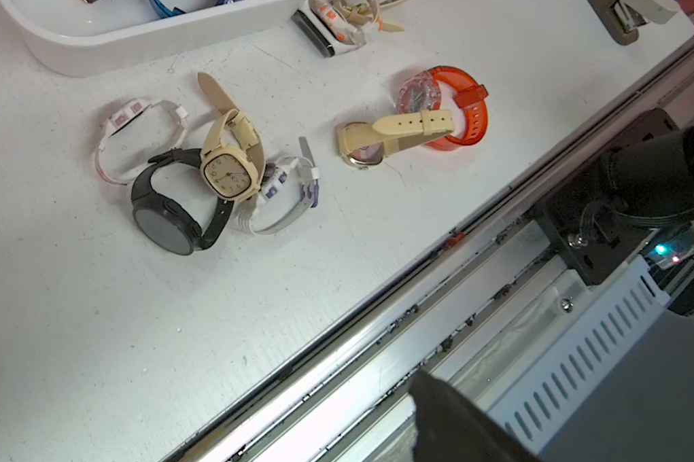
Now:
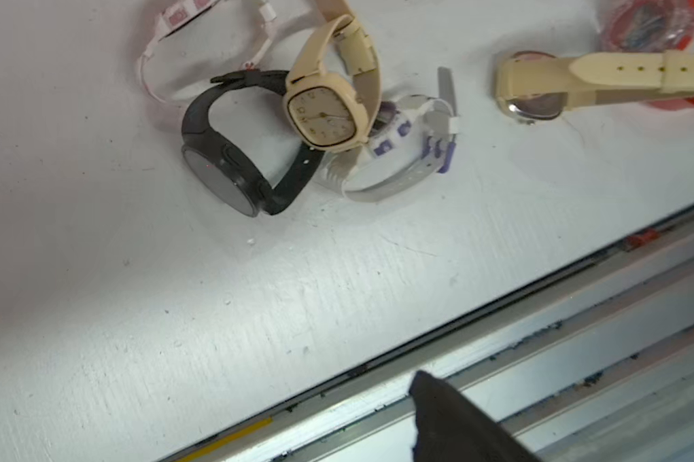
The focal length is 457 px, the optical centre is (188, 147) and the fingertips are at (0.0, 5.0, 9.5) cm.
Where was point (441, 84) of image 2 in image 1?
[302, 148]
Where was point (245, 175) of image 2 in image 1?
[183, 220]
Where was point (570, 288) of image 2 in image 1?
[417, 280]
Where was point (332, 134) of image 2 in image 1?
[236, 187]
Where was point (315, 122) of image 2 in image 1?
[224, 181]
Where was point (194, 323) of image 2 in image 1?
[155, 351]
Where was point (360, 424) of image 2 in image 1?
[294, 414]
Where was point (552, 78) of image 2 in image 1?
[368, 135]
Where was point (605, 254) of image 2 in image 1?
[436, 253]
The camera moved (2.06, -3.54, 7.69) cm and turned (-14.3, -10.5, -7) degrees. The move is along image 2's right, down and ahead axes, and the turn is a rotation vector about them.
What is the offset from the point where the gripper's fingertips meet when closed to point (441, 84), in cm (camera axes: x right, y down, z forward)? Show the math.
Same point in image 1: (302, 148)
Lens distortion: small, but non-square pixels can throw off triangulation
Depth by eye: about 22.0 cm
Right of the camera: about 12.2 cm
Down from the camera: about -2.8 cm
From the fingertips = (right, down, depth) - fingertips = (12.2, -2.8, 22.0) - (0.0, 5.0, 9.5) = (12.2, -7.8, 12.5) cm
Would the fingertips close on that exact spot? no
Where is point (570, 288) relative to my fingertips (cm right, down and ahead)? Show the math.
Same point in image 1: (417, 280)
Lens distortion: small
Corrected for the turn = (417, 280) rotated by (14.3, 10.5, 7) degrees = (505, 204)
Shift in y = 204 - 288 = -84 px
Pixels from centre = 204 - 147 = 57 px
Depth = (focal length * move down - pixels from centre * move ahead) / shift = (457 * (-3.54) - 57 * 7.69) / (-84) = (-1617.78 - 438.33) / (-84) = -2056.11 / (-84) = 24.5 cm
Right of the camera: about 20.6 cm
Down from the camera: about 7.1 cm
From the fingertips = (right, down, depth) - fingertips = (20.6, 7.1, 24.5) - (0.0, 5.0, 9.5) = (20.6, 2.1, 15.0) cm
Would the fingertips close on that exact spot? no
